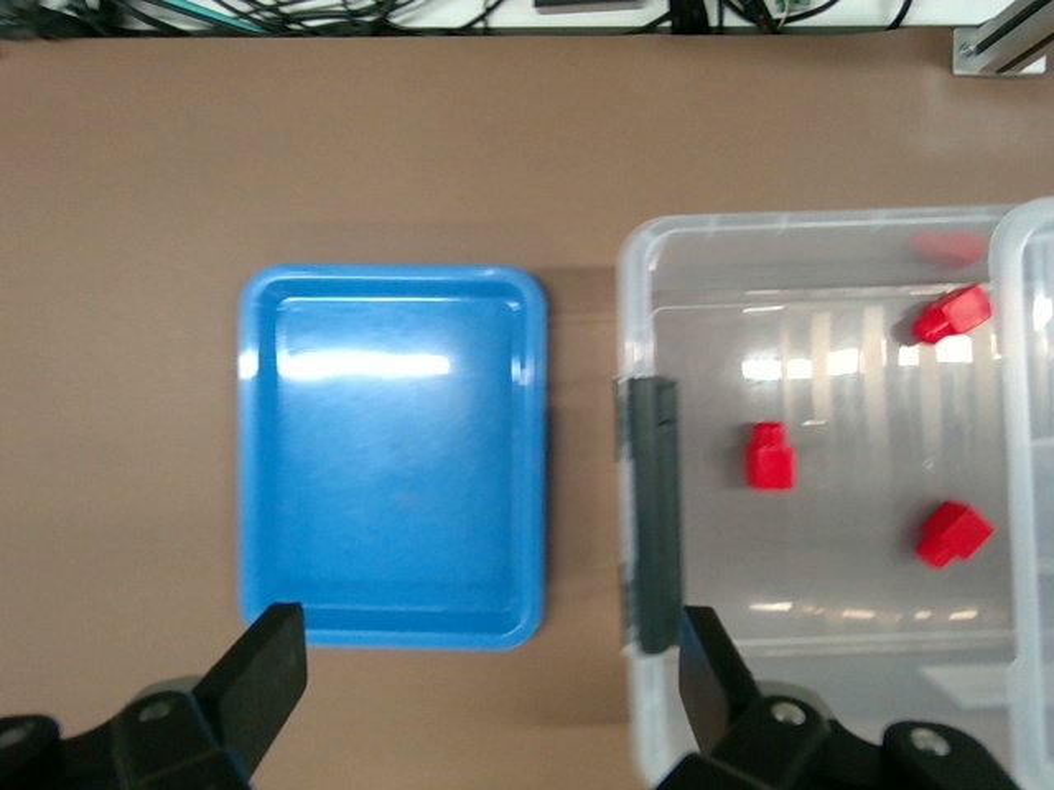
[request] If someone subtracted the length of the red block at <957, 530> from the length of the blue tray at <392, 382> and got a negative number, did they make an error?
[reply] yes
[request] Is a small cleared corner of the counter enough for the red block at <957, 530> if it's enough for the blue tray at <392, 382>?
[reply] yes
